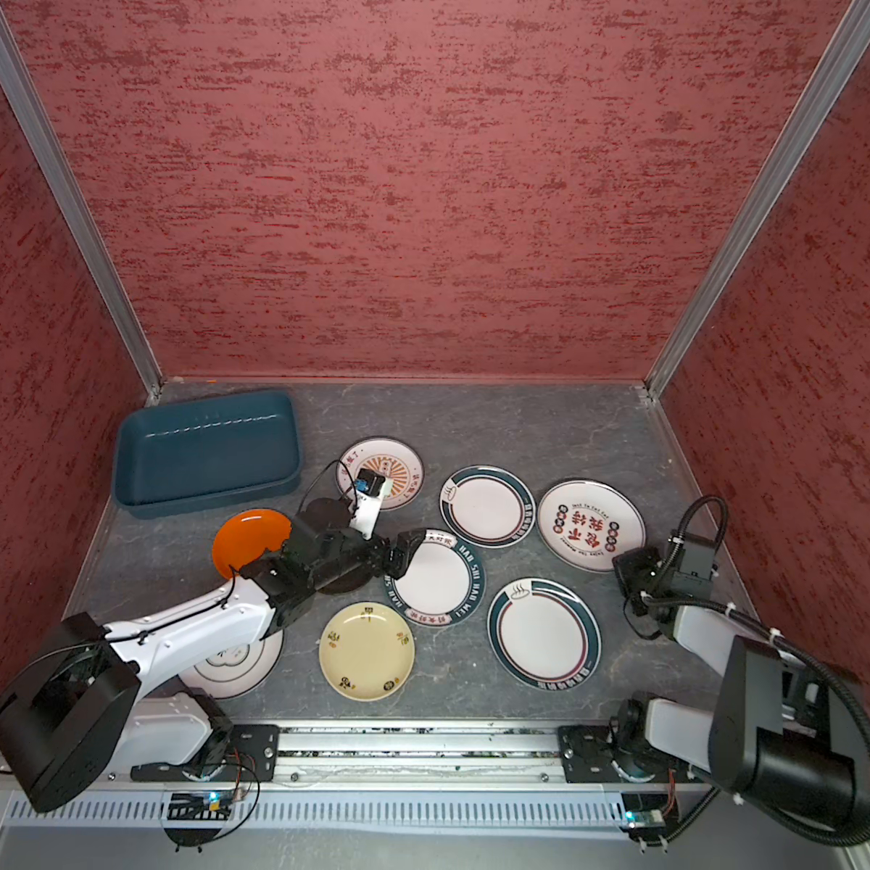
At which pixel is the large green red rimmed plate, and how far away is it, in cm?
(544, 632), 87.9 cm
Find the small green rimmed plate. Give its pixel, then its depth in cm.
(484, 506), 102.8 cm
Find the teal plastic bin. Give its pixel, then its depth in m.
(176, 458), 1.085 m
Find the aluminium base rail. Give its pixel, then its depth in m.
(354, 755), 0.764 m
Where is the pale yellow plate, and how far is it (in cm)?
(367, 650), 84.7 cm
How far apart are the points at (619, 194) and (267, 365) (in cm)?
80.8
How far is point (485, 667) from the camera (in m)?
0.837
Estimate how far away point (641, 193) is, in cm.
93.8
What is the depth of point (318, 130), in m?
0.844
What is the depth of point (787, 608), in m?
0.876
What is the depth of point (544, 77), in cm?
79.1
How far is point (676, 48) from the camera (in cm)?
76.8
